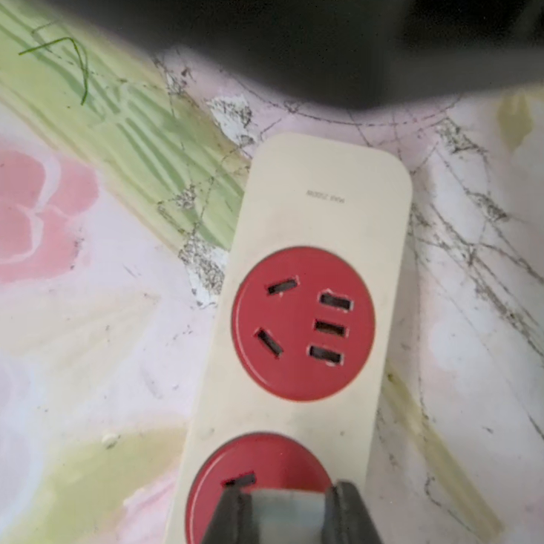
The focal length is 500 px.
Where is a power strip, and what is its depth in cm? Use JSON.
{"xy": [282, 423], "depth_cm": 12.4}
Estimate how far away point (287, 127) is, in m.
0.17
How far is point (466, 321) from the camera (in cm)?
15.6
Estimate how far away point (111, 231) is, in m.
0.17
